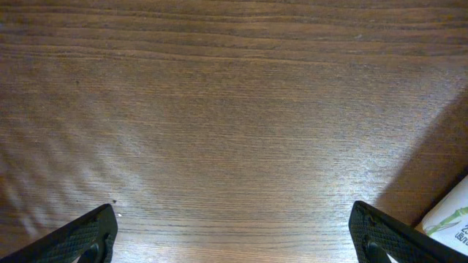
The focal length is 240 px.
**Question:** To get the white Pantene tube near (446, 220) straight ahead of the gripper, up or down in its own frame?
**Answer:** down

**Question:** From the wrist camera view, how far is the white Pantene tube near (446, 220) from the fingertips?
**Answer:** 196 millimetres

